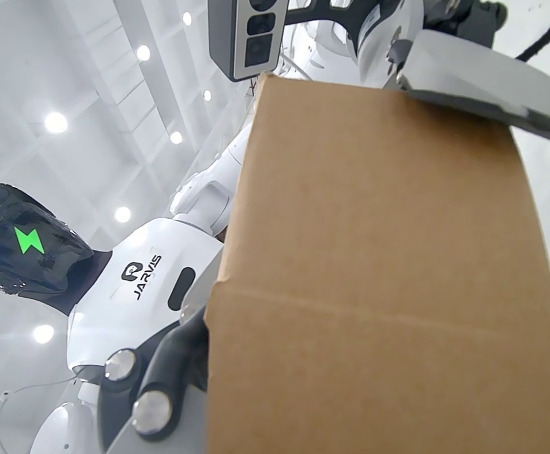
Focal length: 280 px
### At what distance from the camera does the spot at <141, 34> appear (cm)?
That's 429.5 centimeters.

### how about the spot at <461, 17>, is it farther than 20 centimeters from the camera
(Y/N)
N

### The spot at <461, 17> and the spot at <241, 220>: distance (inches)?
The distance is about 4.5 inches.

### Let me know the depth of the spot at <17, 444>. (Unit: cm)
The camera is 313.6 centimeters from the spot at <17, 444>.

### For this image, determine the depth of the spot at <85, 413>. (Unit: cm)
36.2 centimeters from the camera.

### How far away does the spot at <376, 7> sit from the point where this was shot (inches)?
Maybe 6.2 inches.

